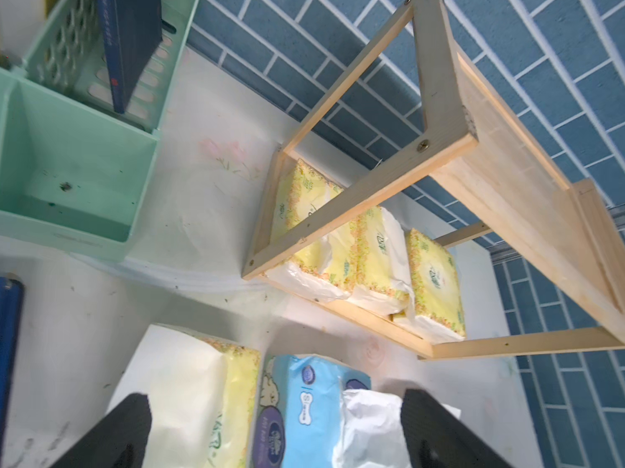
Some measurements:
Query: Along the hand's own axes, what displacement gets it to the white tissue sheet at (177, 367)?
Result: left: 67 mm / down: 74 mm / forward: 72 mm
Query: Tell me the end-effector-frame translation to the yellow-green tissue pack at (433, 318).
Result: right: 193 mm / down: 150 mm / forward: 201 mm
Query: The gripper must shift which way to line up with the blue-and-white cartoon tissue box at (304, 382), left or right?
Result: right
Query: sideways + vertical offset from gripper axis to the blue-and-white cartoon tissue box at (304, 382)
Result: right: 26 mm / down: 130 mm
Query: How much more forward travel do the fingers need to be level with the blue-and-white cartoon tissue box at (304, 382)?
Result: 103 mm
